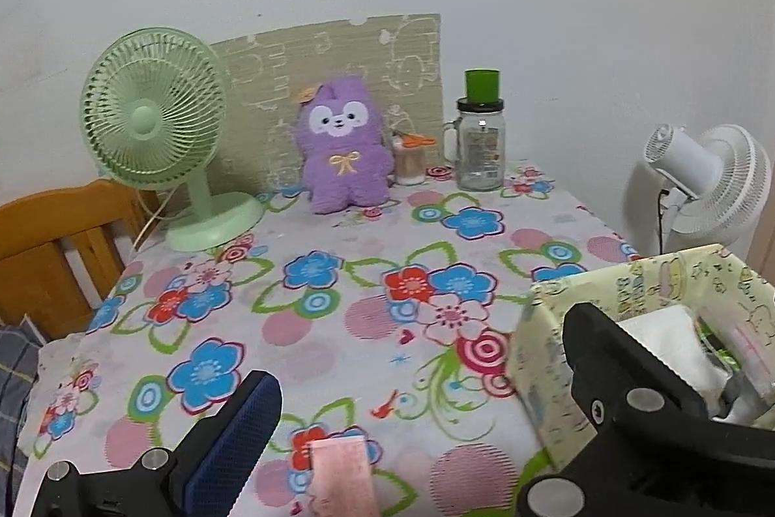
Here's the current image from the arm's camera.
**Question:** Which is nearest the camera out of the green fan and the jar? Tell me briefly.
**Answer:** The green fan is closer to the camera.

**Question:** The purple plush and the floral tablecloth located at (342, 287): which is further from the camera? Tell me briefly.
**Answer:** The farther one is the purple plush.

**Question:** Is the breadth of the jar smaller than 5.1 inches? Yes or no?
**Answer:** Yes.

